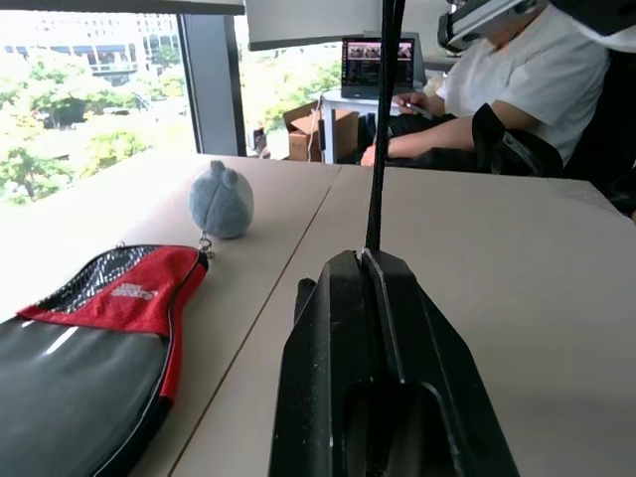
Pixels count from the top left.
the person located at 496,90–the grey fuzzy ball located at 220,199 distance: 29.8 inches.
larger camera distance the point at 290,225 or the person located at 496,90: The person located at 496,90.
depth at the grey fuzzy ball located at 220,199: 15.1 inches.
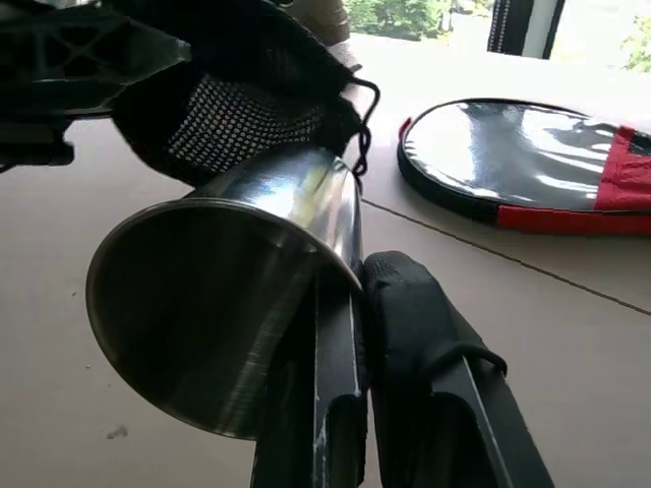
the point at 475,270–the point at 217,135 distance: 6.5 inches.
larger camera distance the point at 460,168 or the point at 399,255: The point at 460,168.
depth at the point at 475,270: 9.5 inches.
